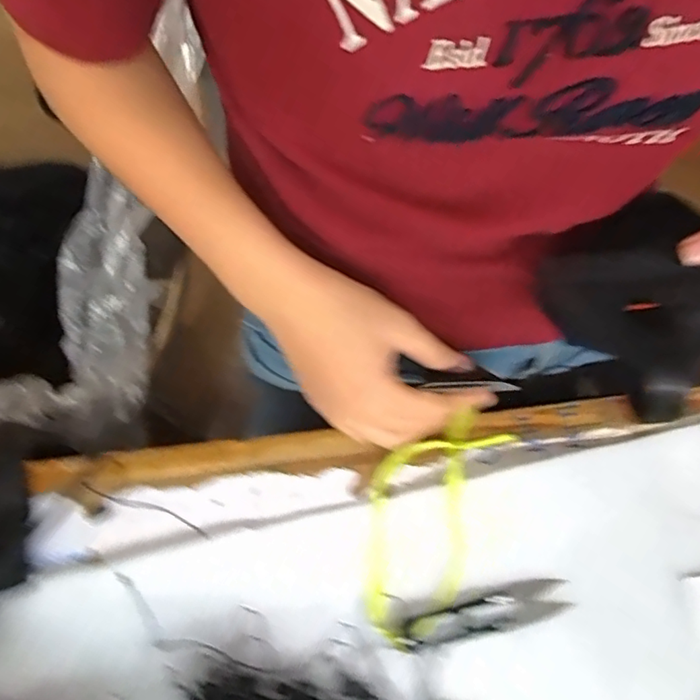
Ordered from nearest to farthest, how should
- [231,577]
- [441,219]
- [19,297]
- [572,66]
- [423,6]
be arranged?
[423,6], [572,66], [441,219], [231,577], [19,297]

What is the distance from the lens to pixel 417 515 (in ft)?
1.101

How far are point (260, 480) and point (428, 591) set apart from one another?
123 millimetres

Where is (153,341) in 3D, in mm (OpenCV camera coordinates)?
(-202, -9, 540)

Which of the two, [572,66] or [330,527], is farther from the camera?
[330,527]

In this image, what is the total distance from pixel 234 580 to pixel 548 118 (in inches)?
11.72

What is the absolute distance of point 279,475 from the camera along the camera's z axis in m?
0.348

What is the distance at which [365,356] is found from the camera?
29.5 cm

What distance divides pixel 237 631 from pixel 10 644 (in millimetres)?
128

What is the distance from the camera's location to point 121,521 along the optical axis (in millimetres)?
336

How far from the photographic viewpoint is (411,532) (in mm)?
333

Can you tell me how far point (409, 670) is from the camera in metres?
0.314

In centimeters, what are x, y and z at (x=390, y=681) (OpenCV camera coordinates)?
(2.3, 19.0, 31.3)

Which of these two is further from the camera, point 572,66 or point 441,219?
point 441,219

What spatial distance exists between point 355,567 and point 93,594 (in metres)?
0.154

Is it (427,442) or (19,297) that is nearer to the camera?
(427,442)

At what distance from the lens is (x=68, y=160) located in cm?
105.9

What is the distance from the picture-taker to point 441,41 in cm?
19.7

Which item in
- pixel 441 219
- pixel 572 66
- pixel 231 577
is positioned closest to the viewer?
pixel 572 66

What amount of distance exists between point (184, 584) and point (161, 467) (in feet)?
0.244

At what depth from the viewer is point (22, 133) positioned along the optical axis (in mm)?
969

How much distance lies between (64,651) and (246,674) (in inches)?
4.12

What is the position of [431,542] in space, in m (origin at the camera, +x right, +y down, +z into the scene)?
(0.050, 0.118, 0.331)
